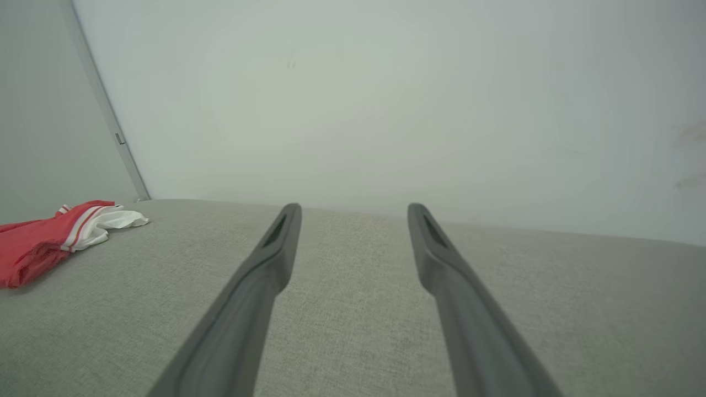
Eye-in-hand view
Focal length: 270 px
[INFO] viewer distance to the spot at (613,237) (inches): 14.0
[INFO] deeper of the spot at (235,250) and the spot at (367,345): spot at (235,250)
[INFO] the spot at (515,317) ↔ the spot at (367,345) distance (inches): 5.4
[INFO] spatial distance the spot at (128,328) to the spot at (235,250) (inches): 5.5
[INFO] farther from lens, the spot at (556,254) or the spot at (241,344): spot at (556,254)
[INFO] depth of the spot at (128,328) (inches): 10.0
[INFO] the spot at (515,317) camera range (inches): 9.4
